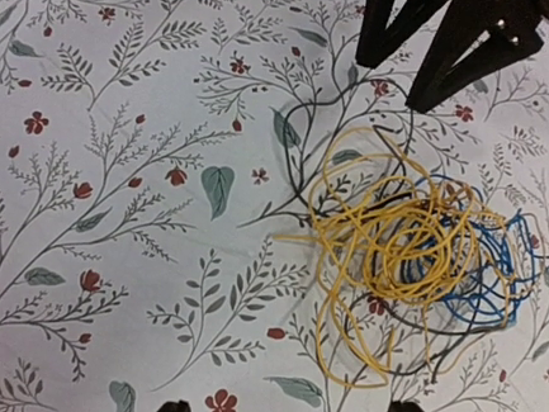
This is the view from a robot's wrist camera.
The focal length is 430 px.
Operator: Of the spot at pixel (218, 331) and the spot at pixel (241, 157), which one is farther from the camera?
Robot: The spot at pixel (241, 157) is the more distant one.
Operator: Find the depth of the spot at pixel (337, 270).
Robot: The depth is 24.3 cm.
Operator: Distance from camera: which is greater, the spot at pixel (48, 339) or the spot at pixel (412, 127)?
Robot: That would be the spot at pixel (412, 127).
